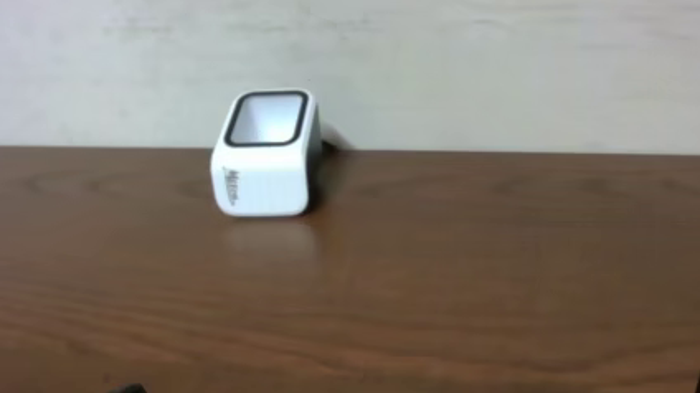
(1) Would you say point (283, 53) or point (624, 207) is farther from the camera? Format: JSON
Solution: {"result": "point (283, 53)"}
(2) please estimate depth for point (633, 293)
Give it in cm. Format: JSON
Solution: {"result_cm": 36.0}
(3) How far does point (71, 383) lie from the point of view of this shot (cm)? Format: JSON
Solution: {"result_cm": 34.8}
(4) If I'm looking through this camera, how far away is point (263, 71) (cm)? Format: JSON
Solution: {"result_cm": 62.0}
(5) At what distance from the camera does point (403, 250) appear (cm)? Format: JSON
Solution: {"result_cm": 44.0}
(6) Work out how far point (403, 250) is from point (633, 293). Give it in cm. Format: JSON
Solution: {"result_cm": 17.8}
